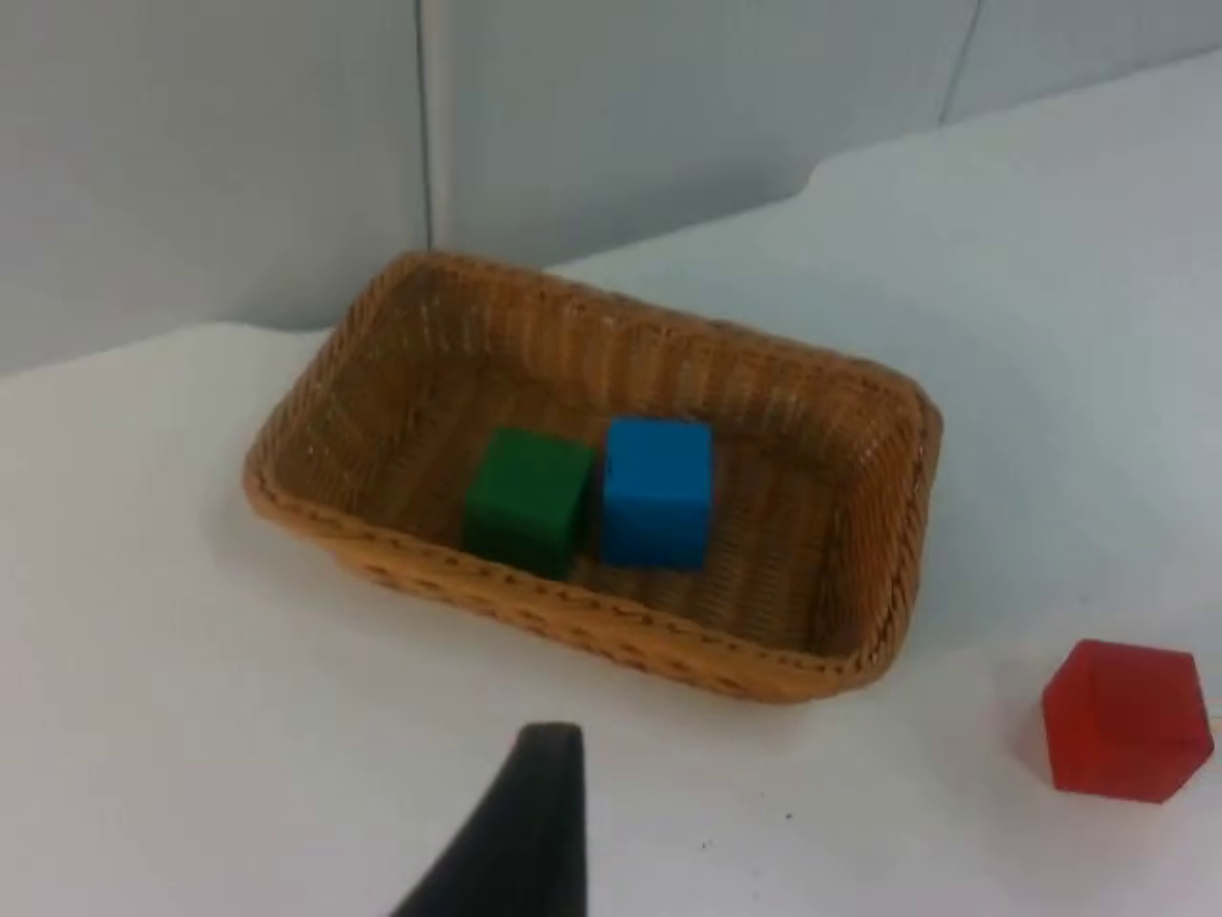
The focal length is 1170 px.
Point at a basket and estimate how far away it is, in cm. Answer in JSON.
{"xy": [867, 554], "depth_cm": 54.0}
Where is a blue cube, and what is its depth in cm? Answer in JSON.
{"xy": [655, 490], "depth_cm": 52.6}
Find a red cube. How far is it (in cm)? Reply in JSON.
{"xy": [1125, 719], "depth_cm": 48.7}
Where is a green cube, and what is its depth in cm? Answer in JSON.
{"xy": [529, 497], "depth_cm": 51.8}
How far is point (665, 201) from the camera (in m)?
0.77
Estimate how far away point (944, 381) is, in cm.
68.6
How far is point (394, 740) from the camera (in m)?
0.50
